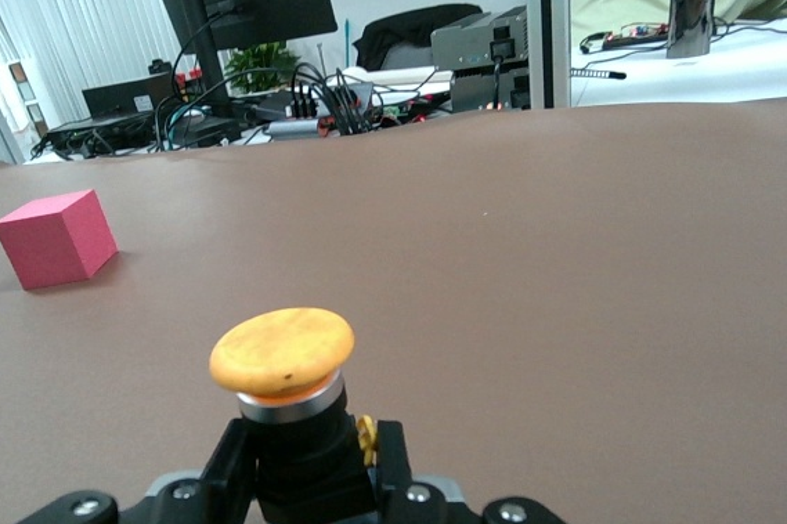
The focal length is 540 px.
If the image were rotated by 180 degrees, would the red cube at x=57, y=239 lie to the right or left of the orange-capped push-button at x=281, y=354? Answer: right
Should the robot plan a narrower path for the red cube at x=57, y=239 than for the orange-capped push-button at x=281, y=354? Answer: no
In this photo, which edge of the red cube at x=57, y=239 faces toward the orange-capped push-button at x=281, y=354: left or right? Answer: right
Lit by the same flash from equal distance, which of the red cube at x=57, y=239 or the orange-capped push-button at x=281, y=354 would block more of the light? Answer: the red cube
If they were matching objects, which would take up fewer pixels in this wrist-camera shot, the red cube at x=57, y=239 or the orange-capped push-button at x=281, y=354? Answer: the red cube
